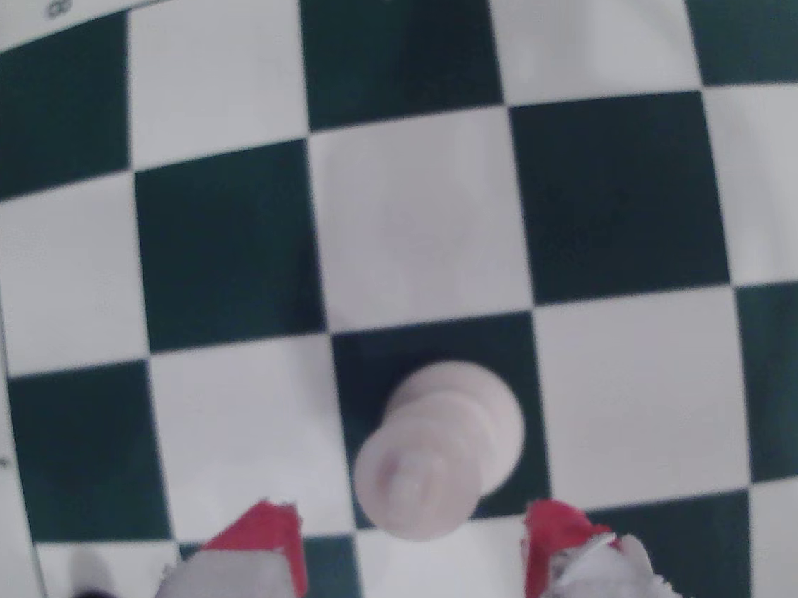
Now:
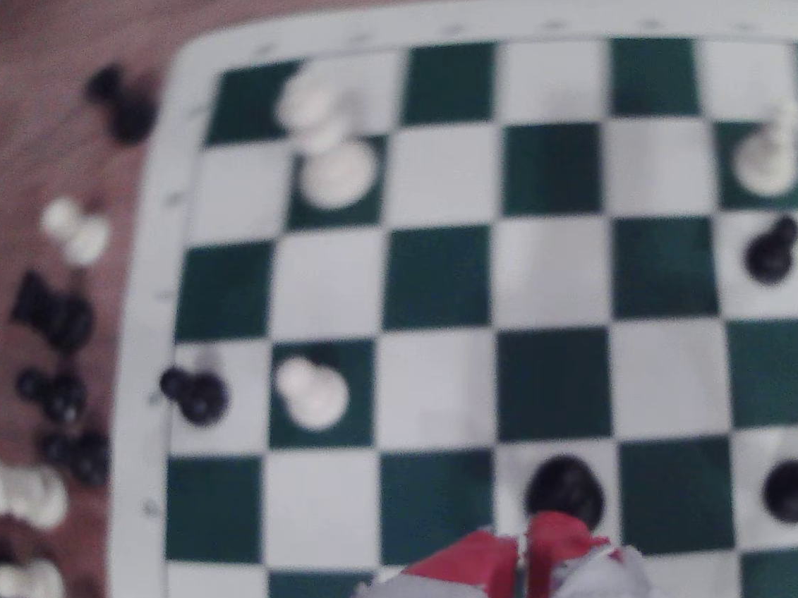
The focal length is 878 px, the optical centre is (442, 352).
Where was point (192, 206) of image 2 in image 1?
[1, 303]
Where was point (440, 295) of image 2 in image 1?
hidden
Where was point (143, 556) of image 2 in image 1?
out of view
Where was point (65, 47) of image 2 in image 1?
out of view
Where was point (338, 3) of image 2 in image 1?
out of view
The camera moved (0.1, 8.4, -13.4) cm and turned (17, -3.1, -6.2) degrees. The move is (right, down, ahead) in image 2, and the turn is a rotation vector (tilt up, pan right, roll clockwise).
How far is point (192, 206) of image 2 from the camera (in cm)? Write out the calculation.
Match in image 1: (1, 303)
Lens distortion: too large to triangulate
Estimated depth ≈ 30.6 cm
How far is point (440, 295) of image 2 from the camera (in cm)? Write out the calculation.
Match in image 1: hidden, so can't triangulate
Estimated depth ≈ 28.5 cm
